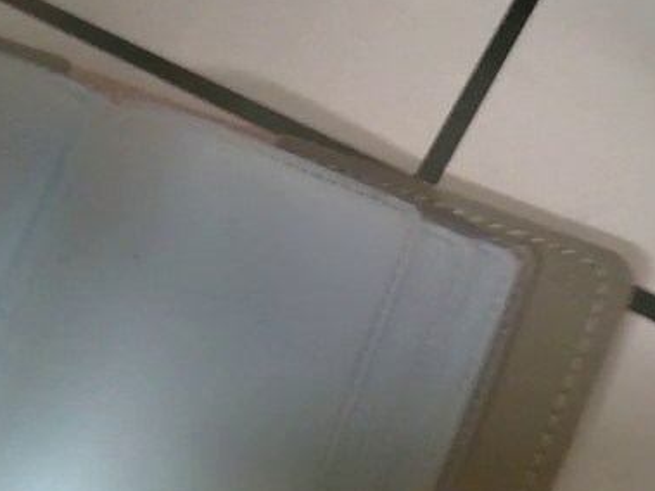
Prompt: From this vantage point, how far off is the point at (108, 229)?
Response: Around 10.8 cm.

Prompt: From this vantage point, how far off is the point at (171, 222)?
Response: Around 10.6 cm.

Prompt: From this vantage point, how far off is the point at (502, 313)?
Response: Around 10.1 cm.

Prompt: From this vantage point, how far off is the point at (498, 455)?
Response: Around 9.7 cm.

